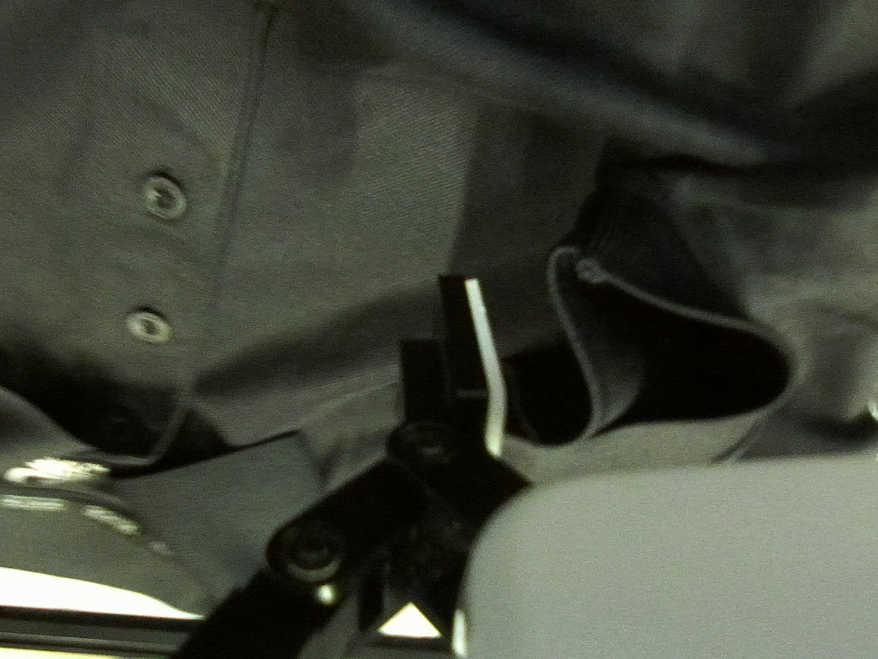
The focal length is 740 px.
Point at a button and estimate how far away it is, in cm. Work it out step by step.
Position in the image: (164, 194)
Edge pixels: (152, 175), (175, 220)
Size in the image = √((175 - 152)² + (220 - 175)²) = 51 px
Actual size ≈ 1.2 cm
Depth = focal length × actual size / size in the image = 740 × 1.2 / 51 = 17.4 cm
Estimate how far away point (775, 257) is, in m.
0.176
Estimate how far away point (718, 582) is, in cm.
6.6
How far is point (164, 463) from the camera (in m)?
0.231
